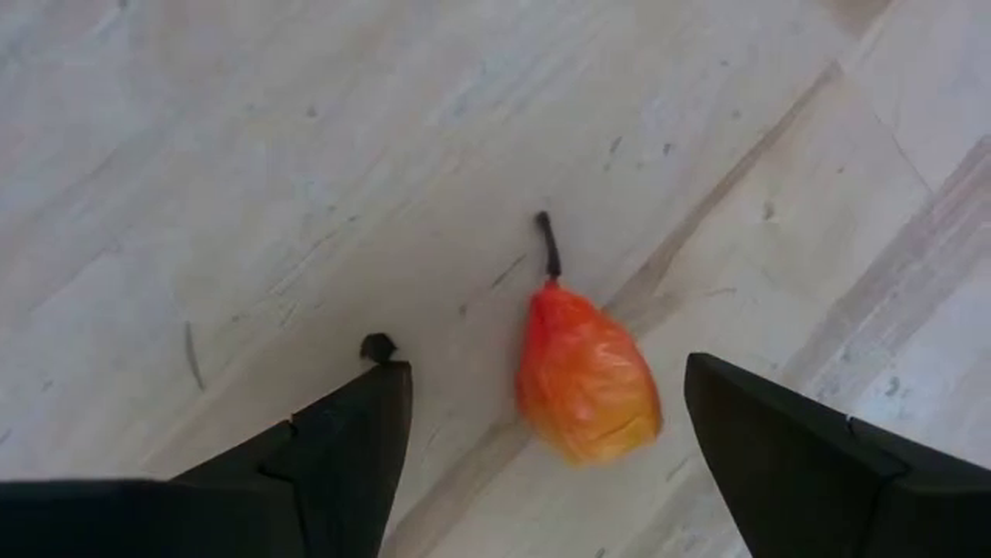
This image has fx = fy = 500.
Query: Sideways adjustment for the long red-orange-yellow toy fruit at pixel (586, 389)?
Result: Right 6 millimetres.
